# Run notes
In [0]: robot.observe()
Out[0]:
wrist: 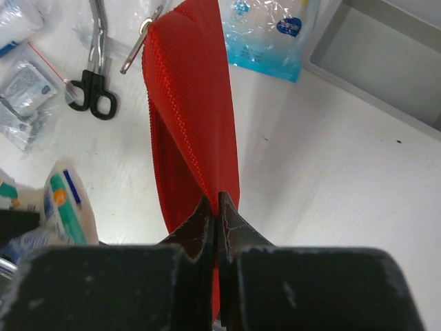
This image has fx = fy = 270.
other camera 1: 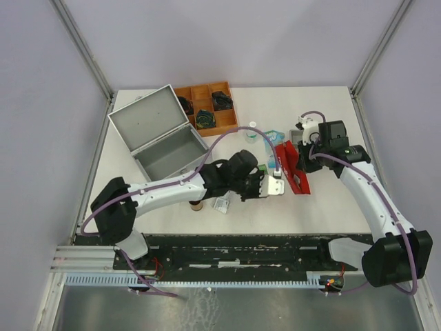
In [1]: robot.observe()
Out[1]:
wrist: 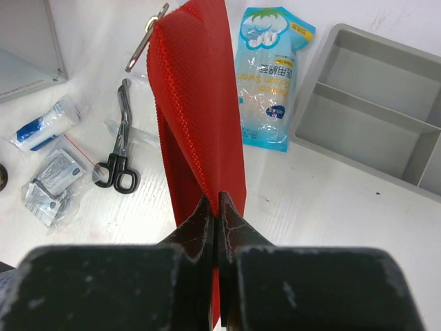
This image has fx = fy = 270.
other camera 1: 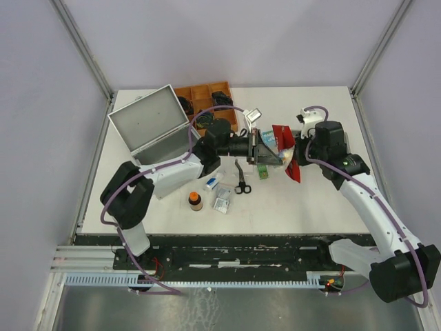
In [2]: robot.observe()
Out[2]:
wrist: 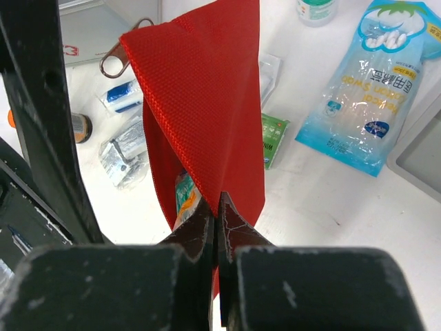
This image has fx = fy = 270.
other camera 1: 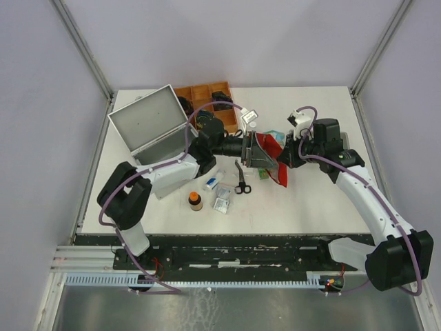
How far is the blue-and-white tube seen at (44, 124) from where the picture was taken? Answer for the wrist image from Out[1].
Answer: Around 0.335 metres.
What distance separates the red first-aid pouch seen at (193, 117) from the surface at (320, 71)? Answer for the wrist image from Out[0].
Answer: Around 0.200 metres.
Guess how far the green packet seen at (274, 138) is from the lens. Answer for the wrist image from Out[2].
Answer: Around 0.298 metres.
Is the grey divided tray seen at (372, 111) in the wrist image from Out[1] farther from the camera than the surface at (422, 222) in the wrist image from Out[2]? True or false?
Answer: True.
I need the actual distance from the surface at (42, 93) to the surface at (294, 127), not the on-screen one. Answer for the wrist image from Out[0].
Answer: Around 0.282 metres.
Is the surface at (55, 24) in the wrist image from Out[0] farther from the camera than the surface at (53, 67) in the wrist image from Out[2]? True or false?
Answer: True.
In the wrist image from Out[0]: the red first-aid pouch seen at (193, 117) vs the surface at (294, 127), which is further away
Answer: The surface at (294, 127).
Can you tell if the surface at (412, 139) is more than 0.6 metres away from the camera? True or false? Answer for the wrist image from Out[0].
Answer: False.
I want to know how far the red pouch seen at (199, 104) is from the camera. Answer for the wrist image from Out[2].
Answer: Around 0.098 metres.
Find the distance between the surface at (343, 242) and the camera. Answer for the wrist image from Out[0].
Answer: Around 0.296 metres.
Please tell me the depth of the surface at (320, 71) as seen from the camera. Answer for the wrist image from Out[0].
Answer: Around 0.255 metres.
